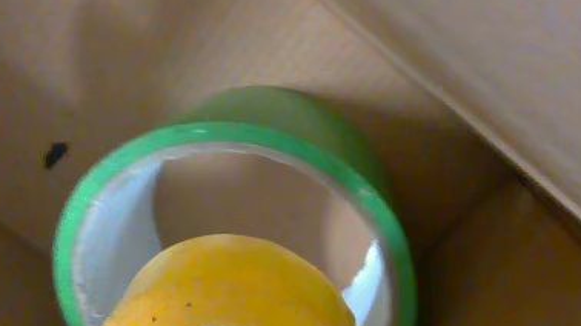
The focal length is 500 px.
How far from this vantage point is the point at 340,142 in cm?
13.0

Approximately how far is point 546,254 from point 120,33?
0.134 m

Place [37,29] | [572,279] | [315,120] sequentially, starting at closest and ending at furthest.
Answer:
[572,279] → [315,120] → [37,29]

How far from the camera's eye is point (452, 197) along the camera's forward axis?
159 millimetres

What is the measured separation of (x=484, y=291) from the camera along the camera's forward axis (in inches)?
4.78

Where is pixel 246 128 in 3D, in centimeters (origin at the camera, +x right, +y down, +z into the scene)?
(-0.9, -0.7, 10.9)

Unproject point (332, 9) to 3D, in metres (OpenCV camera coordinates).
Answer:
(0.012, -0.044, 0.146)

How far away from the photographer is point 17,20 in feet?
0.522

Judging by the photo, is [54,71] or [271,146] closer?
[271,146]

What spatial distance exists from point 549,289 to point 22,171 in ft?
0.541

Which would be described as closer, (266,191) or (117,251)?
(117,251)

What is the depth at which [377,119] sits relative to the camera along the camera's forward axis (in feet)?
0.511

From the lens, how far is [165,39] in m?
0.156

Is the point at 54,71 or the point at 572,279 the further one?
the point at 54,71

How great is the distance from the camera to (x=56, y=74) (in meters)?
0.163

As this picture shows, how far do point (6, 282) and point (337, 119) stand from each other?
121mm

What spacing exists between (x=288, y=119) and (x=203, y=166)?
2.02 inches

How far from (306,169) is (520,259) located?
59 millimetres

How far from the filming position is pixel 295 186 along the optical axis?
0.165 meters

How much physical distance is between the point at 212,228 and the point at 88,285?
5.2 cm

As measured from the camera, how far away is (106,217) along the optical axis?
12.9cm

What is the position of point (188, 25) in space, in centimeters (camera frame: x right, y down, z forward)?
(-3.0, -4.1, 15.4)

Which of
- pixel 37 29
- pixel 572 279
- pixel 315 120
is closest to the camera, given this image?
pixel 572 279
